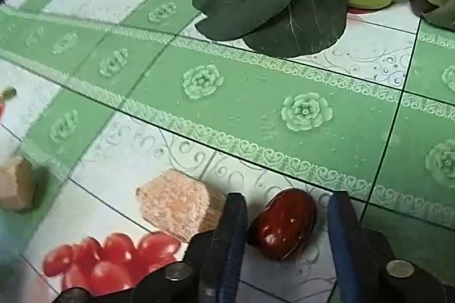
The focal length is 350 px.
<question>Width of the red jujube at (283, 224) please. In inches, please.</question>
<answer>1.0 in</answer>
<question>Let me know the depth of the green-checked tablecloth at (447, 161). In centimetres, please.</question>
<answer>13.6 cm</answer>
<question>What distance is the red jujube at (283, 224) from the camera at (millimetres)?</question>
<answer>112 mm</answer>
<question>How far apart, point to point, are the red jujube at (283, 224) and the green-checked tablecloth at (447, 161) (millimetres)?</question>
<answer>76 mm</answer>
